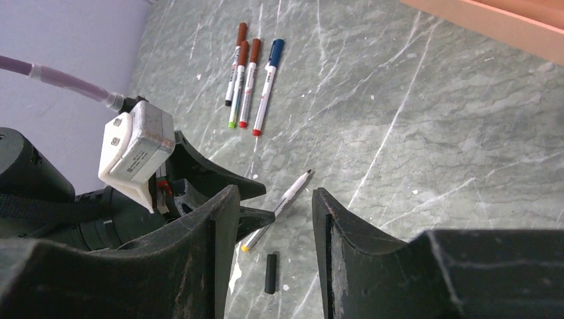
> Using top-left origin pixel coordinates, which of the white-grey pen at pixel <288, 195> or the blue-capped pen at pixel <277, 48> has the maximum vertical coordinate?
the white-grey pen
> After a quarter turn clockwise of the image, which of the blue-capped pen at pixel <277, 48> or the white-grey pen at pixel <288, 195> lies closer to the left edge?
the white-grey pen
